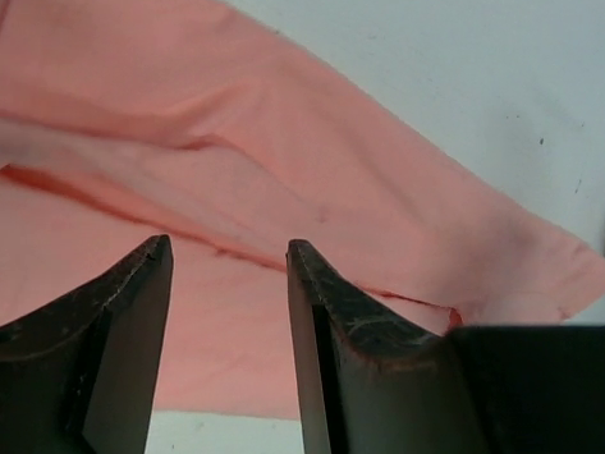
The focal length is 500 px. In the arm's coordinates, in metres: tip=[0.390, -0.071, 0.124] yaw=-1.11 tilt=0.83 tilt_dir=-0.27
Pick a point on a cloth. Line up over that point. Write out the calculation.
Cloth: pixel (123, 110)
Where the gripper would land: (103, 175)
Error right in the image ≈ 0.013 m
Error up in the image ≈ 0.028 m
Image right, in the arm's axes = (cos(yaw), sin(yaw)) = (cos(-1.11), sin(-1.11)) = (0.445, -0.896)
Image up, in the arm's axes = (-sin(yaw), cos(yaw)) = (0.896, 0.445)
Move = error right × image right + error up × image up = 0.013 × (0.445, -0.896) + 0.028 × (0.896, 0.445) = (0.031, 0.001) m
New position = tip + move = (0.390, -0.071) + (0.031, 0.001) = (0.421, -0.070) m
Length of the move = √(0.031² + 0.001²) = 0.031 m
Already lined up (within 0.02 m)? 0.031 ≥ 0.02, so no
